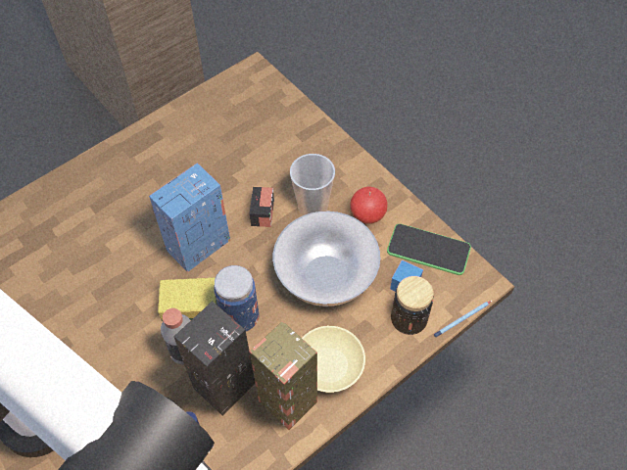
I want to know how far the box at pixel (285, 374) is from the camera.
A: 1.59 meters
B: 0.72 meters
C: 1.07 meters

C

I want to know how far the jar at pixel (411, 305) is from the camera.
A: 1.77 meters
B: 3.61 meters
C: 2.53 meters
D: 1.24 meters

D

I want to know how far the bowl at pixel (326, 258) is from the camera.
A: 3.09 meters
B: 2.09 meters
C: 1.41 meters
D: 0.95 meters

C

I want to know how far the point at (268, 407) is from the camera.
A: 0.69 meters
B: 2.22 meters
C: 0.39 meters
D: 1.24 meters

D

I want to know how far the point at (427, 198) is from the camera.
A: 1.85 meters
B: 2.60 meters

B

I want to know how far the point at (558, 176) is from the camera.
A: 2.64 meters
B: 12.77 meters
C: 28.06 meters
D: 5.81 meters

A

